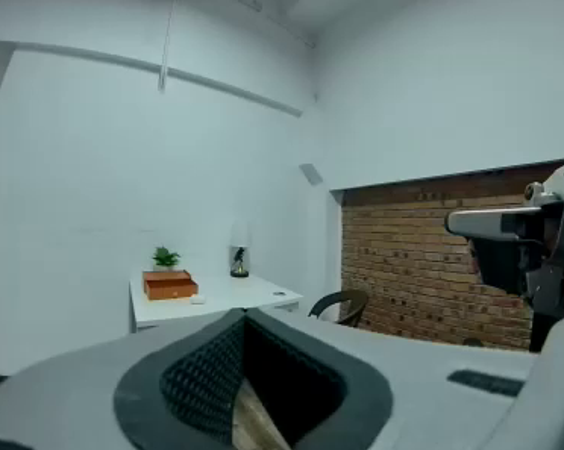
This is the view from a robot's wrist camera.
depth order the surface at (166, 221) vs the desk near (217, 299) - farther - the surface at (166, 221)
Euclidean distance the surface at (316, 32) to the desk near (217, 299) - 2.71 m
the surface at (355, 191) observed depth - 2.02 m
estimated depth of the surface at (70, 37) - 0.75 m
sensor-to-surface at (305, 94) distance - 2.00 m
farther item, the surface at (140, 76) vs the surface at (316, 32) - the surface at (316, 32)
